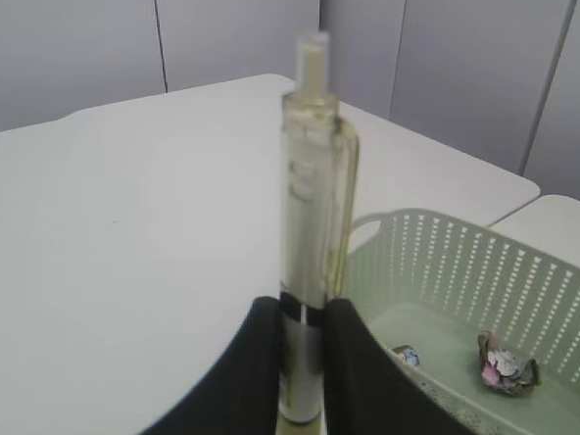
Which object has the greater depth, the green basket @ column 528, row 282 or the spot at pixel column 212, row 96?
spot at pixel column 212, row 96
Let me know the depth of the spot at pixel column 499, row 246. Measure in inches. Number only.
15
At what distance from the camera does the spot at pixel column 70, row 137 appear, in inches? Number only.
28
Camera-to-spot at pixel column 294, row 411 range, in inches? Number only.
5
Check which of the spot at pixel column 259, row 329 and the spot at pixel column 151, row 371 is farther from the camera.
spot at pixel column 151, row 371
